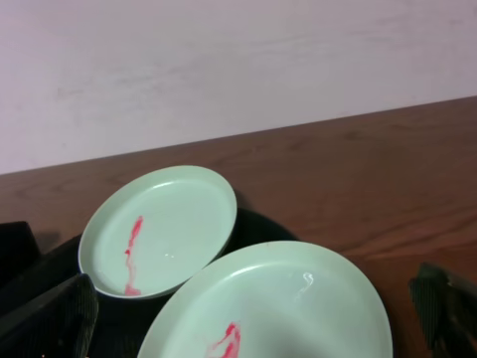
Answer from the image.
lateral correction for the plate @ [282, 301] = Right
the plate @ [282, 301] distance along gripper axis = 13.3 centimeters
